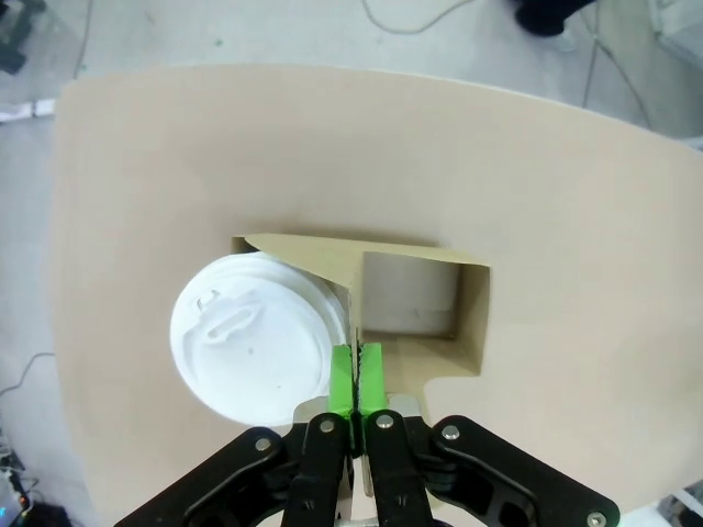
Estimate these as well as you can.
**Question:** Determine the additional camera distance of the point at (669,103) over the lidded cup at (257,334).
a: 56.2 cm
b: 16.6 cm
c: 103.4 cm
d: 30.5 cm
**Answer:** c

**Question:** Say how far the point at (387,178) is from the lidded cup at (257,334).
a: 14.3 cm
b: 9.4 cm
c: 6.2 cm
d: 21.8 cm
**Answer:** d

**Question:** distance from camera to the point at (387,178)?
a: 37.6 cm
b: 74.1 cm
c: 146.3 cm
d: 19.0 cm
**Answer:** a

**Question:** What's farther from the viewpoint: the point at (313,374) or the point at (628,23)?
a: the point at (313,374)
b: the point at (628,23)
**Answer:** b

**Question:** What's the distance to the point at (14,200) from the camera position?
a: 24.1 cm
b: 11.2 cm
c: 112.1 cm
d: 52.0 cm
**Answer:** c

